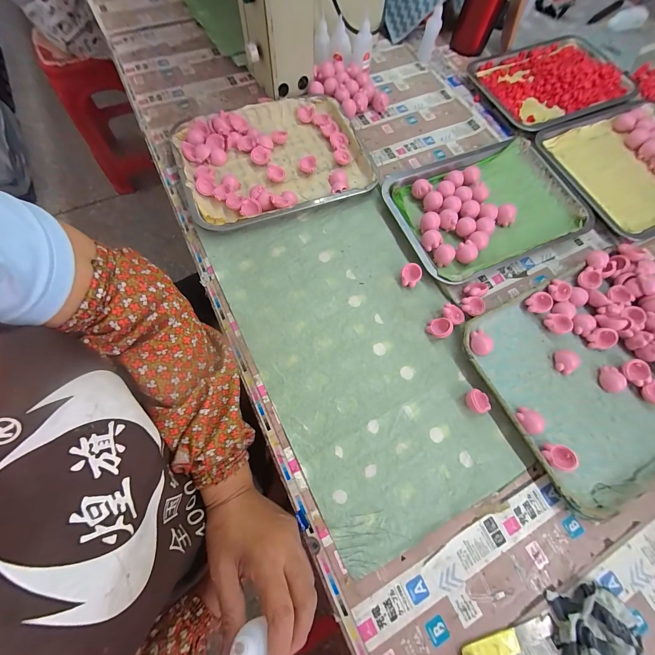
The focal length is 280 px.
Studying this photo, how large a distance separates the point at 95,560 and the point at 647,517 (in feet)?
1.787

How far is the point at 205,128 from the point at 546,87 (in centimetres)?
66.3

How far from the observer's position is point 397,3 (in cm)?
58.1

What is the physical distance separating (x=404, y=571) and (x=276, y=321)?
12.58 inches

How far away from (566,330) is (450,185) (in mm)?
274

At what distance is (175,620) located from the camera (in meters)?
0.293

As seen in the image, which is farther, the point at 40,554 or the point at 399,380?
the point at 399,380

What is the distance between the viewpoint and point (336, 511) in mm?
315

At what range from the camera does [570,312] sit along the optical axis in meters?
0.399

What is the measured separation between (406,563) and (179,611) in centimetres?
24.6

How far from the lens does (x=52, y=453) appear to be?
7.05 inches

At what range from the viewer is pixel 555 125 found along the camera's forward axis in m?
0.525

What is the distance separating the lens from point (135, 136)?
1466 mm

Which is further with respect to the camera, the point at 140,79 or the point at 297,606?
the point at 140,79

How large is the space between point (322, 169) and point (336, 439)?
0.433m

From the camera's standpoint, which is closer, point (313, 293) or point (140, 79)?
point (313, 293)

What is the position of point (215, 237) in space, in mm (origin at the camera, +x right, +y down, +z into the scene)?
(-170, -137, 428)

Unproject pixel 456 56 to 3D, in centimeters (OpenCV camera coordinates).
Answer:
(27.9, -58.8, 61.2)

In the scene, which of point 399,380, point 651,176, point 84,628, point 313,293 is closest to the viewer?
point 84,628

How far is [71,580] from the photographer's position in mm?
168

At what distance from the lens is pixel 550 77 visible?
559mm

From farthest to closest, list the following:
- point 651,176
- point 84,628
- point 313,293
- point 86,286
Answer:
1. point 651,176
2. point 313,293
3. point 86,286
4. point 84,628

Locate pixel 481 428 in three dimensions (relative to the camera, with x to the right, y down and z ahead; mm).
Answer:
(192, 126, 351)
